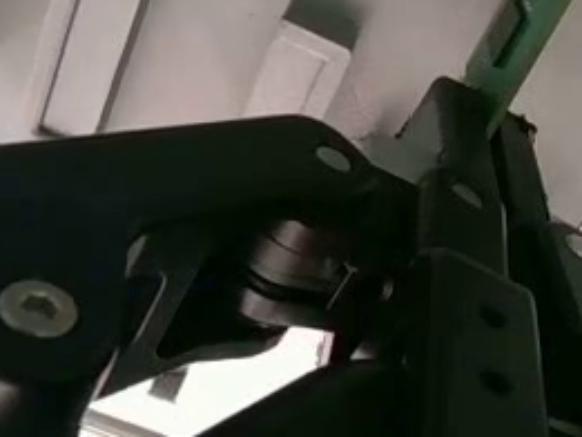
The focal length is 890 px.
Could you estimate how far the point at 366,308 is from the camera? approx. 119 mm
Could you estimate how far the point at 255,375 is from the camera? approx. 277 mm
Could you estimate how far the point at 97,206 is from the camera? approx. 92 mm
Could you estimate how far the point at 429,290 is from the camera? approx. 94 mm
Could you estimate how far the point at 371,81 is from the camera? approx. 210 mm
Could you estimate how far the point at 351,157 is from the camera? approx. 122 mm
